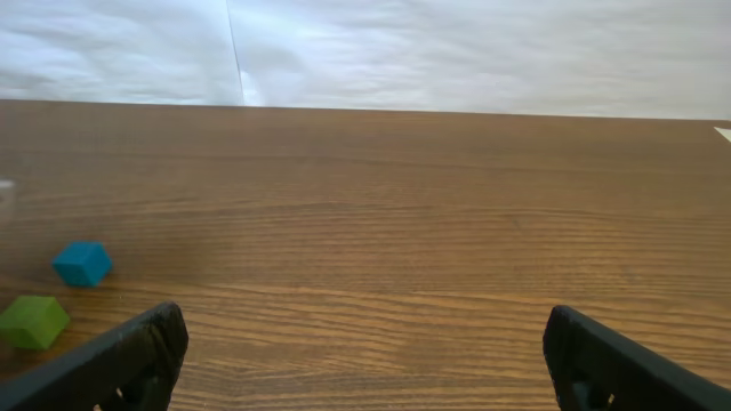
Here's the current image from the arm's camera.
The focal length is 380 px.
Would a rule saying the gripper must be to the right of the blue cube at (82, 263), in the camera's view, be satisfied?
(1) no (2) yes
(2) yes
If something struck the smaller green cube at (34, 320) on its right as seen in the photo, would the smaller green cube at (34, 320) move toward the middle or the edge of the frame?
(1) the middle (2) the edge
(2) the edge
